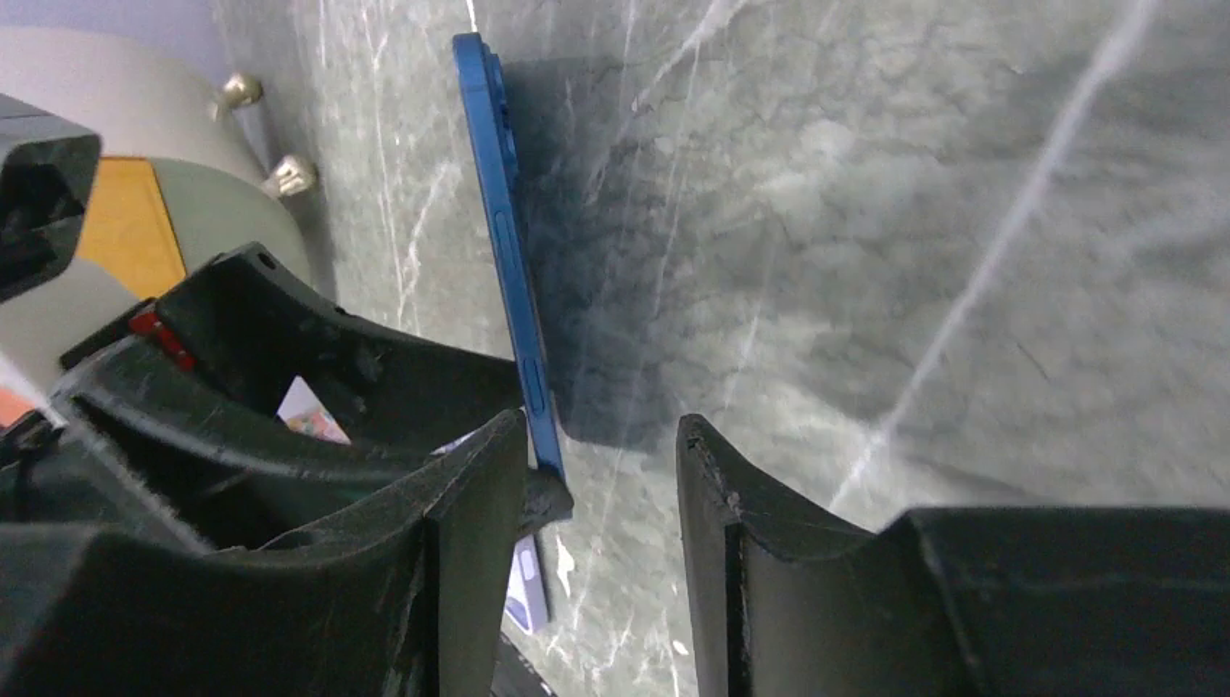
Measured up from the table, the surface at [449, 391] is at 3.7 centimeters.
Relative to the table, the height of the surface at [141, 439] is 12.8 centimeters.
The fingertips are 4.3 centimeters off the table.
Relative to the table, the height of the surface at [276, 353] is 8.8 centimeters.
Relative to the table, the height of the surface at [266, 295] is 8.5 centimeters.
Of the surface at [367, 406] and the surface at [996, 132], the surface at [367, 406] is higher.
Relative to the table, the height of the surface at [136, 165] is 10.2 centimeters.
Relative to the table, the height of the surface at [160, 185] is 9.4 centimeters.
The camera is 11.6 centimeters above the table.
